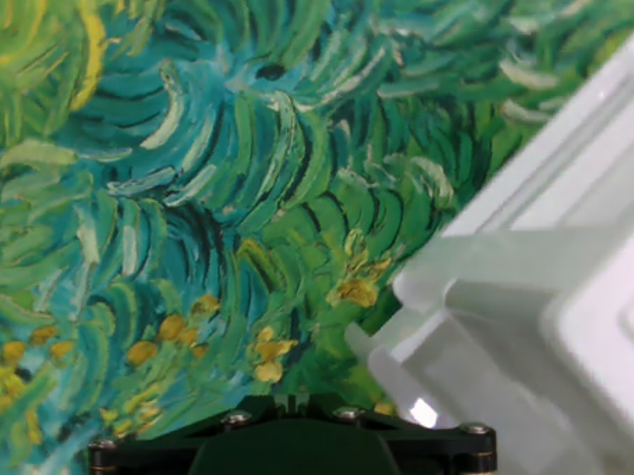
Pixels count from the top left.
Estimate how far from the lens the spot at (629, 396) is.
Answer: Around 15.9 cm
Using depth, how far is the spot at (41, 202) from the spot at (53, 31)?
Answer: Around 9.4 cm
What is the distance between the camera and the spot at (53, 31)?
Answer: Around 34.2 cm
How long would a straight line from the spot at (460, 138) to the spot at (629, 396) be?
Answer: Around 22.3 cm
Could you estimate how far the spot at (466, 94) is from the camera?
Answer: Around 36.2 cm
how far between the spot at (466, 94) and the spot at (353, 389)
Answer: Around 17.9 cm
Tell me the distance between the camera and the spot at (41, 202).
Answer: Around 33.9 cm
